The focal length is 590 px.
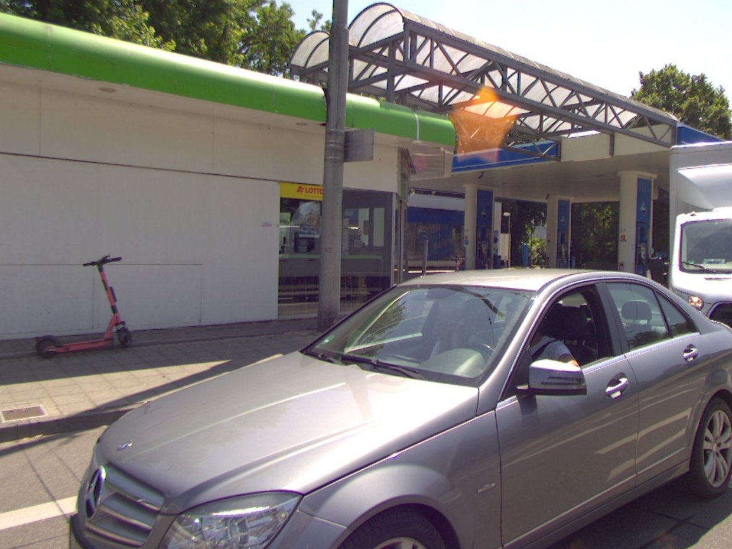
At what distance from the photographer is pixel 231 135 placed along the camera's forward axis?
9.82 metres

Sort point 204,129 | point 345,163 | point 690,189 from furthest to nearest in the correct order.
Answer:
point 345,163, point 204,129, point 690,189

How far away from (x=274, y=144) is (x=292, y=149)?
1.16ft

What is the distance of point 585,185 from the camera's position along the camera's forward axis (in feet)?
102

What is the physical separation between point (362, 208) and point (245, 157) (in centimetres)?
762

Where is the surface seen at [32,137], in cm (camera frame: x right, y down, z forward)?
(-448, -178, 808)

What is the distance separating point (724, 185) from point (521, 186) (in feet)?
80.9

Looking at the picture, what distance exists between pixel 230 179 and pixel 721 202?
7.60 meters

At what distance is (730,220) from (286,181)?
23.0 feet

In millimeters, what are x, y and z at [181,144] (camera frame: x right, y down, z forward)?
(-2889, -1974, 9326)

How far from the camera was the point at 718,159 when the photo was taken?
8846 mm

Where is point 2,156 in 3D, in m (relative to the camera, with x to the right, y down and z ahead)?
(-4.77, -1.50, 7.92)

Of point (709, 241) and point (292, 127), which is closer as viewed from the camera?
point (709, 241)

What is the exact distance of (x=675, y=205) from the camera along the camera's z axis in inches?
362

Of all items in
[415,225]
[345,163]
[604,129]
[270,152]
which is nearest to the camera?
[270,152]

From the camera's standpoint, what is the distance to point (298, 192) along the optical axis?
35.1ft

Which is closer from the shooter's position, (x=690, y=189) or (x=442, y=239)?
(x=690, y=189)

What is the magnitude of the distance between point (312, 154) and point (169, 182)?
268cm

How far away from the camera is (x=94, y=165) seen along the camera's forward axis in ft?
28.2

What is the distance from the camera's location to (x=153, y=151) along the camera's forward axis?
905cm

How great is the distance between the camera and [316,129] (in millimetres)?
10638

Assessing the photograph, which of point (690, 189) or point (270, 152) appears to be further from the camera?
point (270, 152)

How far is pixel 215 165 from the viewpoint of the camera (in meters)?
9.68
